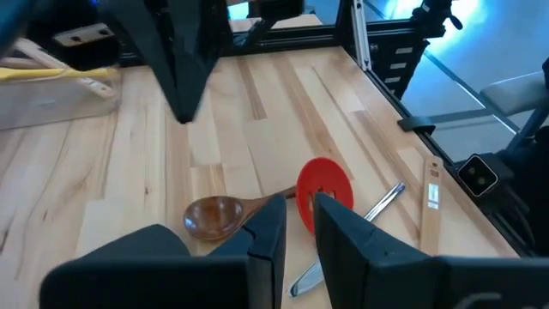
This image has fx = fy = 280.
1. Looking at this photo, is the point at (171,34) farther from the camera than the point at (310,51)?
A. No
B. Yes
A
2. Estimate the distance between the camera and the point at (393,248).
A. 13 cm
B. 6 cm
B
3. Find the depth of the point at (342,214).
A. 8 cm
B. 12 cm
A
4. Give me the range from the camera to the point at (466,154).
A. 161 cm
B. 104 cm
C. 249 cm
A
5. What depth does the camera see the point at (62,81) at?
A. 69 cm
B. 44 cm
B
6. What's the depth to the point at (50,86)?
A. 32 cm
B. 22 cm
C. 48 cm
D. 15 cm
C
